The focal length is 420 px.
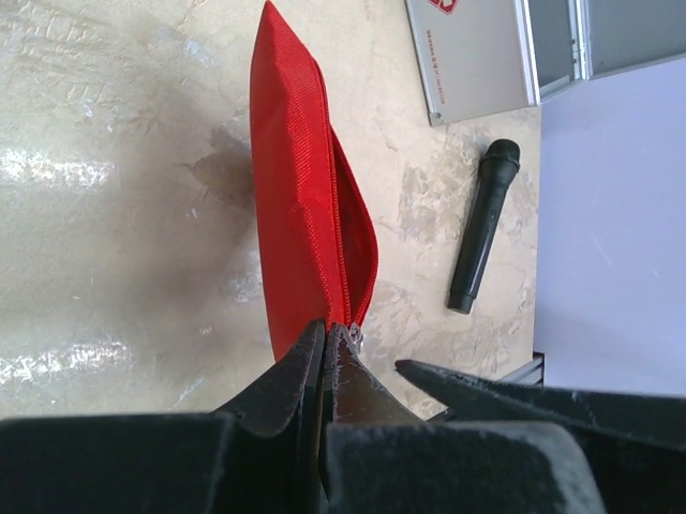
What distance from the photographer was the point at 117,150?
244 millimetres

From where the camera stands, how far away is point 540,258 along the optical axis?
74.0cm

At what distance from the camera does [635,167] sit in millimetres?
640

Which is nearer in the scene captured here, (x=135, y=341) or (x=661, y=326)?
(x=135, y=341)

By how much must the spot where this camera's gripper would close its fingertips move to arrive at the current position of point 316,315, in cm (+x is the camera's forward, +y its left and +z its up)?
(0.3, 0.4, 0.5)

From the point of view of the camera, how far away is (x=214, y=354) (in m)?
0.30

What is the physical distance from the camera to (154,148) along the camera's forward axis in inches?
10.22

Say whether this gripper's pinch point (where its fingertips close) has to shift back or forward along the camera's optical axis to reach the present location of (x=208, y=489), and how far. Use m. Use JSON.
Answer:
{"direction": "back", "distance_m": 0.116}

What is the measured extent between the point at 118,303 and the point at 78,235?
4.6 centimetres

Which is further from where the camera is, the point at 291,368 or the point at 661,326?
the point at 661,326

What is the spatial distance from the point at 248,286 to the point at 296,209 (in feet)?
0.55

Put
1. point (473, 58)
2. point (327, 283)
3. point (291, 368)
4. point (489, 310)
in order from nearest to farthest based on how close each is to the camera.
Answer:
1. point (291, 368)
2. point (327, 283)
3. point (473, 58)
4. point (489, 310)

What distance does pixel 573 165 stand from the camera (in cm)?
69.9

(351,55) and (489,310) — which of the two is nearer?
(351,55)

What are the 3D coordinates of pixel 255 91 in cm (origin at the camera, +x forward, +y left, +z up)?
(20.2, 4.6, 8.2)

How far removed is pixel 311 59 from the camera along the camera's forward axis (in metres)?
0.20

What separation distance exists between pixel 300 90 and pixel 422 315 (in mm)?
341

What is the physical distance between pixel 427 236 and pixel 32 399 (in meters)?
0.38

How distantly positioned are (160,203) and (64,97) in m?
0.07

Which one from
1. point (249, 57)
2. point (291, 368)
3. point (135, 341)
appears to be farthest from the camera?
point (249, 57)

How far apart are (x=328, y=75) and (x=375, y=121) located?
68 mm

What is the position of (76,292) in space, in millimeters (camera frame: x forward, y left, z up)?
(233, 154, -18)

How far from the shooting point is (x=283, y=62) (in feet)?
0.64

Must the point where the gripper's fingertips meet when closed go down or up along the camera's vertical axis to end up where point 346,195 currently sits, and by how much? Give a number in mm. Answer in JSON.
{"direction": "up", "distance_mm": 55}

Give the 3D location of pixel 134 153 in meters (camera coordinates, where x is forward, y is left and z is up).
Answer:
(0.251, 0.131, 0.065)

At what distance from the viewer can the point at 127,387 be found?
25.5 cm

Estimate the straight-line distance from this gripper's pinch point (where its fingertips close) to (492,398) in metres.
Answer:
0.08
